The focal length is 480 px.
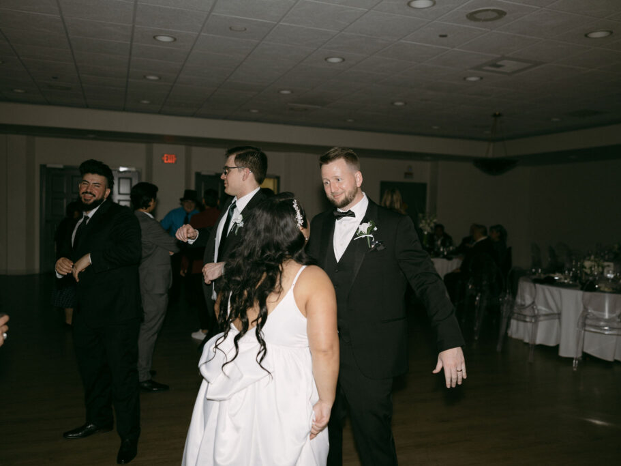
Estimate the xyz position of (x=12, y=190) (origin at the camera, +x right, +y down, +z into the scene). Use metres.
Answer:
(-6.55, -0.93, 10.63)

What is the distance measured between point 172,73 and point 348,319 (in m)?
5.45

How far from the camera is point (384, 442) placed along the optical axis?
2271mm

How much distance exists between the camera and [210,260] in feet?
9.44

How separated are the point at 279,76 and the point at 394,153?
230 inches

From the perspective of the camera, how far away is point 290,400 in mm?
1797

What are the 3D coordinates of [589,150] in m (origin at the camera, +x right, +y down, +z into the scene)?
(6.04, -1.79, 10.46)

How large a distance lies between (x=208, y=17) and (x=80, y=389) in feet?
11.8

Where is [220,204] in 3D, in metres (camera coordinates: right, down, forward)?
(-1.74, -0.55, 9.36)

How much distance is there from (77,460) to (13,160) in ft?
31.6

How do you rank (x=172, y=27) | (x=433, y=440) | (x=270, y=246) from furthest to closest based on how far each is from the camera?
(x=172, y=27) > (x=433, y=440) > (x=270, y=246)

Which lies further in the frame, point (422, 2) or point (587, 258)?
point (587, 258)

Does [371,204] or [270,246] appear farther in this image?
[371,204]

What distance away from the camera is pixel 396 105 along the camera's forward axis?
834 centimetres

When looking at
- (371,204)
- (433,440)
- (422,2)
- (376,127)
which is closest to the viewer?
(371,204)

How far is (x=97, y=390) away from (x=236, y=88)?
17.5ft

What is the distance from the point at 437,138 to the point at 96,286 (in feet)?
33.4

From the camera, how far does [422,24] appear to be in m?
4.68

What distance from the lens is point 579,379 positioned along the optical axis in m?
4.78

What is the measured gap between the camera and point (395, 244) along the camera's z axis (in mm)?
2365

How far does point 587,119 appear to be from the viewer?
9.13 meters

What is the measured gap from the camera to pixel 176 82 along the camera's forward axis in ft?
23.3

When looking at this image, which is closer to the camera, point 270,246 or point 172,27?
point 270,246
